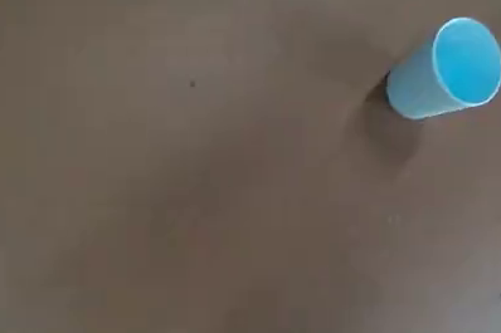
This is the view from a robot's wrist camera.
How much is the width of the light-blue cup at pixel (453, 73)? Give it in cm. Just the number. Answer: 6.8
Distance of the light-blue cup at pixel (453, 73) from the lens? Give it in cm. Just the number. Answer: 45.7
